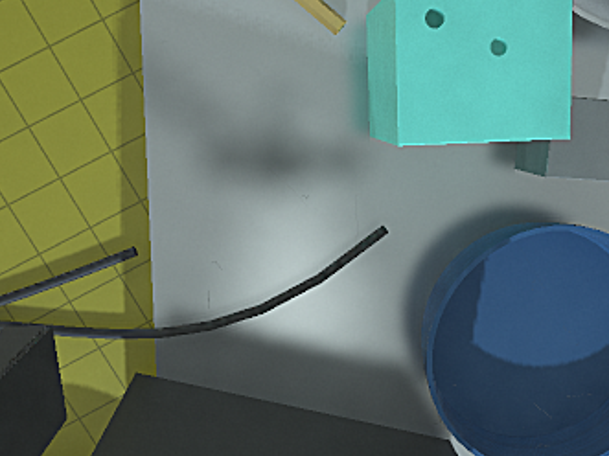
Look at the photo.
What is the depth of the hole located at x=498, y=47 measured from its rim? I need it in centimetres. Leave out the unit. 0.5
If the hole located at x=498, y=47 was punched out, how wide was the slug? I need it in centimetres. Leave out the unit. 0.7
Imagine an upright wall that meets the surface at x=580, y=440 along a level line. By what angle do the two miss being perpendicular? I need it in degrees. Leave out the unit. 81
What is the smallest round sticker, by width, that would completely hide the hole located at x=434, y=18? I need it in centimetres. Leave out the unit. 0.8
